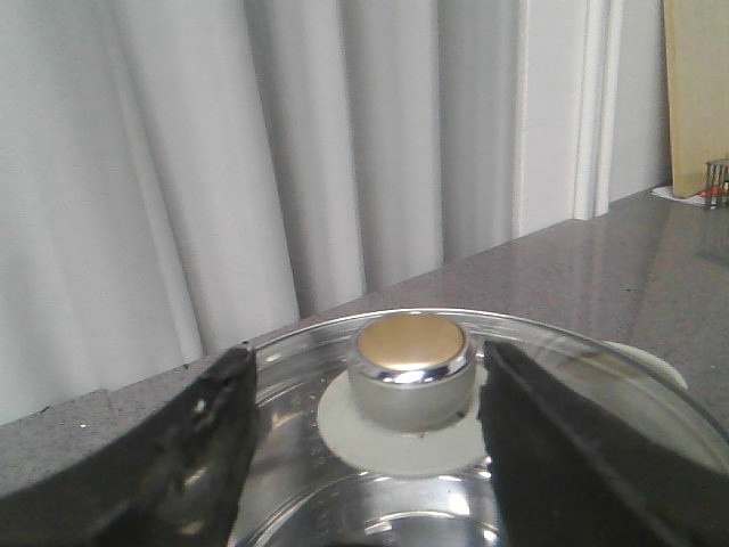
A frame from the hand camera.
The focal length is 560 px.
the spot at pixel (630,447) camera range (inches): 2.9
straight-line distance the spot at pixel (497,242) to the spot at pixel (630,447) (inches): 29.9
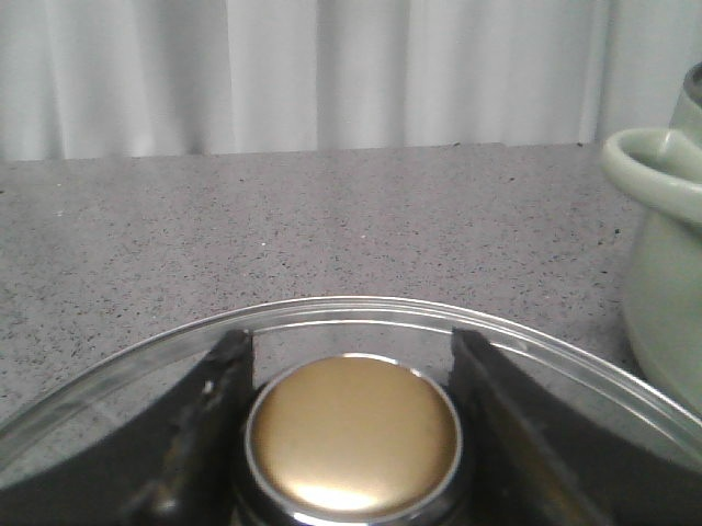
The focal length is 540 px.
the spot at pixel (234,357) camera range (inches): 4.0
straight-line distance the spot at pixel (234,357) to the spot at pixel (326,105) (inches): 19.3
